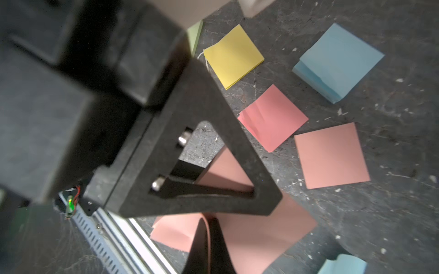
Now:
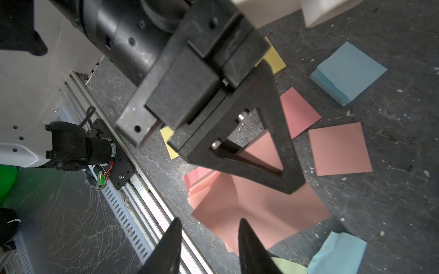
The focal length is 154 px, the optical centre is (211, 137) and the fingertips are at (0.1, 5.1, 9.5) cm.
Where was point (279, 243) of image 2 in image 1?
[268, 267]
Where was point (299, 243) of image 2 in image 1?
[291, 265]
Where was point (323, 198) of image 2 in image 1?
[315, 214]
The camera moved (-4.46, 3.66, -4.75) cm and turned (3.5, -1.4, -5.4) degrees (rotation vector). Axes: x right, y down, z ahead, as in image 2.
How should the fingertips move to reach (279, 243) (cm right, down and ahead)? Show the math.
Match in image 1: (268, 267)
Lens distortion: small
With the camera's turn undone = (268, 267) rotated by (-3.5, 1.4, 5.4) degrees = (262, 291)
Disparity in y = 291 - 243 = 48 px
Pixels from centre = 291 - 137 = 154 px
Depth = (focal length * move down - pixels from centre * move ahead) / disparity = (154 * 3.66 - 154 * (-4.75)) / 48 = (563.64 - (-731.5)) / 48 = 1295.14 / 48 = 27.0 cm
Right of the camera ≈ 12.0 cm
Down from the camera ≈ 17.3 cm
Offset = (right, down, depth) - fingertips = (12.0, 17.3, 27.0) - (0.1, 5.1, 9.5) = (11.9, 12.2, 17.5) cm
If I closed now, would that point be between the fingertips? no
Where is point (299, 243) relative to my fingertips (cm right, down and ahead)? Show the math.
Match in image 1: (291, 265)
Lens distortion: small
With the camera's turn undone = (291, 265) rotated by (-3.5, 1.4, 5.4) degrees = (287, 291)
Disparity in y = 291 - 243 = 48 px
Pixels from centre = 291 - 137 = 154 px
Depth = (focal length * move down - pixels from centre * move ahead) / disparity = (154 * 3.66 - 154 * (-4.75)) / 48 = (563.64 - (-731.5)) / 48 = 1295.14 / 48 = 27.0 cm
Right of the camera ≈ 15.5 cm
Down from the camera ≈ 17.3 cm
Offset = (right, down, depth) - fingertips = (15.5, 17.3, 27.0) - (0.1, 5.1, 9.5) = (15.4, 12.2, 17.5) cm
If I closed now, would that point be between the fingertips? no
